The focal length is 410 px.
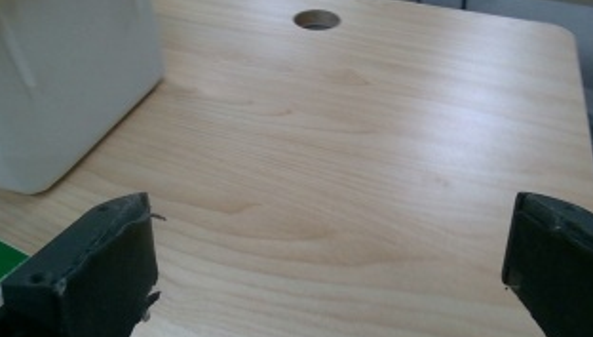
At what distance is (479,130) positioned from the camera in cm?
30.6

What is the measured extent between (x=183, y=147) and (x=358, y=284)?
0.15 meters

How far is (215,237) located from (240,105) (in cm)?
12.8

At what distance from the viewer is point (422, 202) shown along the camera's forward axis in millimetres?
253

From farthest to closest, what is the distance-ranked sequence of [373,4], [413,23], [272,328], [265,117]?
1. [373,4]
2. [413,23]
3. [265,117]
4. [272,328]

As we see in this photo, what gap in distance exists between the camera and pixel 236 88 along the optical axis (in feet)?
1.12

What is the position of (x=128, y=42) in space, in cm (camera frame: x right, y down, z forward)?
(-11.5, -8.6, 28.7)

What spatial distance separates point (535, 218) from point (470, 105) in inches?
10.63

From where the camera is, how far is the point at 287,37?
0.41 meters

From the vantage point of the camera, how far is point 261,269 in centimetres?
21.7

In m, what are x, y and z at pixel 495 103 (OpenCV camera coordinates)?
(0.158, -0.051, 0.331)

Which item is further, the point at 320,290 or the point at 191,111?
the point at 191,111

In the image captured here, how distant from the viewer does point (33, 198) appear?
25.1 cm

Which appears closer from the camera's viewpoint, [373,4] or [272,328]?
[272,328]

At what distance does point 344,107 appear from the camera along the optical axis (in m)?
0.32

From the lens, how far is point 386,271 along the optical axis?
0.22 metres

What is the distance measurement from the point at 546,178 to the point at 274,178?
0.18 meters

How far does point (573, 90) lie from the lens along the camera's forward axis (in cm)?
34.7

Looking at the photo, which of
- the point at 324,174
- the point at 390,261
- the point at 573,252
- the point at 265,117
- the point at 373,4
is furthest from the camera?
the point at 373,4

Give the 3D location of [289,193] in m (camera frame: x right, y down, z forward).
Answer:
(-0.004, 0.016, 0.257)

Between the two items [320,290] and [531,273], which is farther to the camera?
[320,290]

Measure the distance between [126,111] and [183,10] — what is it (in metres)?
0.20

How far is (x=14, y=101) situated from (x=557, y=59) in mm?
427
